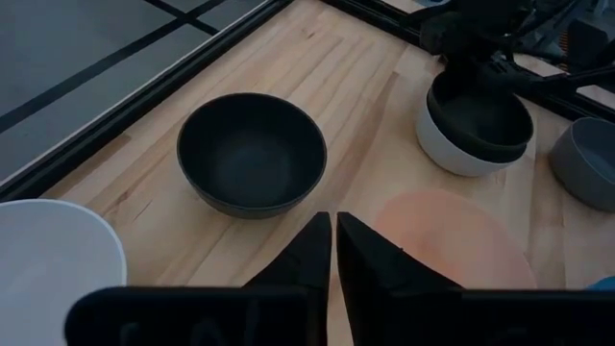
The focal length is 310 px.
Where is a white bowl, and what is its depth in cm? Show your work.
Position in the image: (464, 164)
Endpoints: (416, 122), (488, 172)
Size in pixels = sqrt((488 - 416)**2 + (172 - 122)**2) = 88 px
Real size ~ 12.1 cm
Depth = focal length * real size / size in pixels = 310 * 12.1 / 88 = 42.6 cm
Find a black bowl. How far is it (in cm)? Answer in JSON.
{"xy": [481, 116], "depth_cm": 47.1}
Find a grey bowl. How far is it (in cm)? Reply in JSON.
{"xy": [581, 157], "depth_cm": 45.9}
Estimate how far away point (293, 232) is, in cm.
35.3
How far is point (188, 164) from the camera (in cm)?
31.0
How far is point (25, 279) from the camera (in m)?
0.27
